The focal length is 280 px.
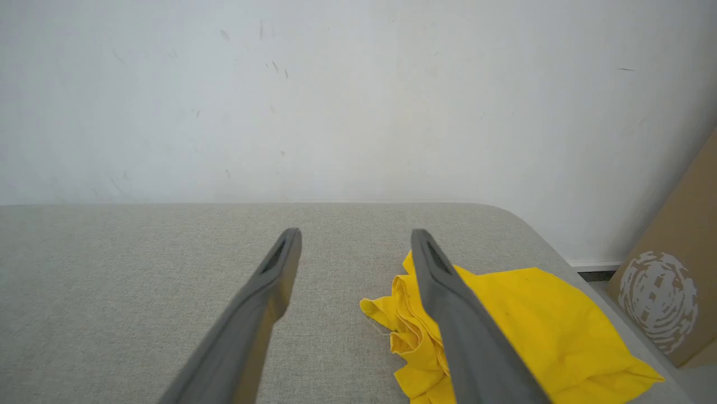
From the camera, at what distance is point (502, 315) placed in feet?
0.78

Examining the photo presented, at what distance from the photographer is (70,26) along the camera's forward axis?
1.479 feet

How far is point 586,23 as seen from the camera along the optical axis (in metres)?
0.47

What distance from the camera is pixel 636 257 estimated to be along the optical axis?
67.0 cm

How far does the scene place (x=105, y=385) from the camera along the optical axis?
209 millimetres

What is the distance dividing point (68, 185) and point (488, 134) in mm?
938

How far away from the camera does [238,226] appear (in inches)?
15.82

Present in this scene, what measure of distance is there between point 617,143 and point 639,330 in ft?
1.54

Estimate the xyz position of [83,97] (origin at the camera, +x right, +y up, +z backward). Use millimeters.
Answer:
(-527, 198, -511)

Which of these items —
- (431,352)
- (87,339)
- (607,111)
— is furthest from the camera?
(607,111)

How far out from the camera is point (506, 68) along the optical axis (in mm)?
505

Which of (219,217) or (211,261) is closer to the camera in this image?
(211,261)

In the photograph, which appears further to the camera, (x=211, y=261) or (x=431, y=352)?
(x=211, y=261)

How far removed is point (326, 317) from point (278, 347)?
0.05 metres

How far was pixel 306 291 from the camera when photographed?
296mm

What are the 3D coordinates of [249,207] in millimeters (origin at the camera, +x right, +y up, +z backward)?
(-176, -13, -457)

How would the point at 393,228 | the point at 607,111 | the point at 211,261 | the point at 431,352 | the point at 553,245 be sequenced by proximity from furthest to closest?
the point at 553,245
the point at 607,111
the point at 393,228
the point at 211,261
the point at 431,352

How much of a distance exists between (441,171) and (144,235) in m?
0.55

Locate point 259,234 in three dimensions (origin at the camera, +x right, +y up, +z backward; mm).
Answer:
(-136, -49, -387)

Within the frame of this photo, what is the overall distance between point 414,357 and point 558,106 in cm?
58.0

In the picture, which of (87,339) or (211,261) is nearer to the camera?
(87,339)

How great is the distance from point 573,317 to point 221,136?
2.027 feet

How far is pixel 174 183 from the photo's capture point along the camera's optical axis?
23.94 inches
